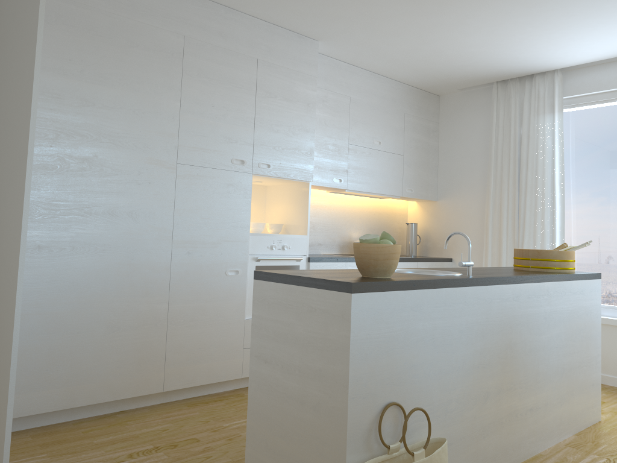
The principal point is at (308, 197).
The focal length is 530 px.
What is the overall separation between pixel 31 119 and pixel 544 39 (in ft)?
12.1

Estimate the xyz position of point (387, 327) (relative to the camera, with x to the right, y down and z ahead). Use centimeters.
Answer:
(31, 50, 206)

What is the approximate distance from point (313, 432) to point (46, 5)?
2617mm

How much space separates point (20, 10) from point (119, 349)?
1934 millimetres

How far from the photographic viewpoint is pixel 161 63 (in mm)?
3412

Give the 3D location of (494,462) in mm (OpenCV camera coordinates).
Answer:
(896, 1272, 2563)

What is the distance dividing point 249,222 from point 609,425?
2.68 meters

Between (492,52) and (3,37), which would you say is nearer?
(3,37)

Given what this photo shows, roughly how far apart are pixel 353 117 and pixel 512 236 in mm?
1869

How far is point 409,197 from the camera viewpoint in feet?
17.8

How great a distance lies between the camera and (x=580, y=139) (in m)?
4.78

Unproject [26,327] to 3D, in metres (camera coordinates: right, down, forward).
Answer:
(-1.50, 0.69, 2.85)

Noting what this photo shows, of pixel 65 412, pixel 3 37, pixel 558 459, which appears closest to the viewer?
pixel 3 37

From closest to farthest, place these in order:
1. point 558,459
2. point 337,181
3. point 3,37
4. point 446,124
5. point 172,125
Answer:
point 3,37 → point 558,459 → point 172,125 → point 337,181 → point 446,124

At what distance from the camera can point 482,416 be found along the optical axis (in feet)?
8.20

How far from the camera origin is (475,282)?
8.16ft

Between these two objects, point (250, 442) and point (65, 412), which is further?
point (65, 412)

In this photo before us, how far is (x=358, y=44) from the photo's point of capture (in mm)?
4395

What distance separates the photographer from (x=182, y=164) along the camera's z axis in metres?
3.50

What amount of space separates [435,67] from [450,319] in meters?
3.13

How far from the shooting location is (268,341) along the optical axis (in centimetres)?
226

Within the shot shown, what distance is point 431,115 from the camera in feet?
18.7

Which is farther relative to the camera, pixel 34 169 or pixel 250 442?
pixel 34 169
